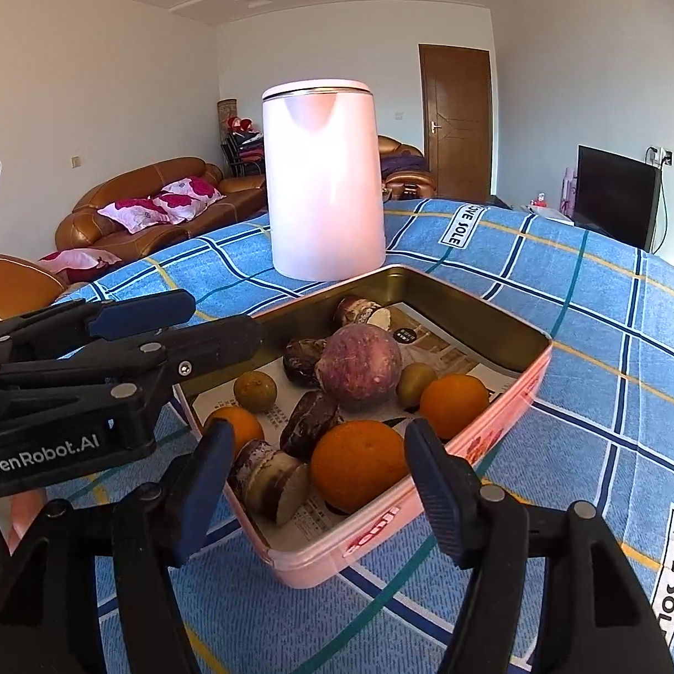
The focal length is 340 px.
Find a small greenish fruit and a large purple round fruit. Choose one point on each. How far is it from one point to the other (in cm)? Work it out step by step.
Small greenish fruit: at (254, 391), depth: about 20.3 cm
Large purple round fruit: at (358, 368), depth: about 18.2 cm
Offset across the image: about 6.2 cm
Depth offset = 20.3 - 18.2 = 2.1 cm
Straight-line distance = sqrt(offset across the image^2 + depth offset^2) = sqrt(6.2^2 + 2.1^2) = 6.5 cm
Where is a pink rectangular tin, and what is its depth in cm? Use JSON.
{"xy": [496, 426], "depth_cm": 15.3}
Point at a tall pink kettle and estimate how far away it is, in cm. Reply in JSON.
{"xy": [322, 177], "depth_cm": 31.2}
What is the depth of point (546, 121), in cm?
193.7
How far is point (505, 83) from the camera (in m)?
2.587
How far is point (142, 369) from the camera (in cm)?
9.1
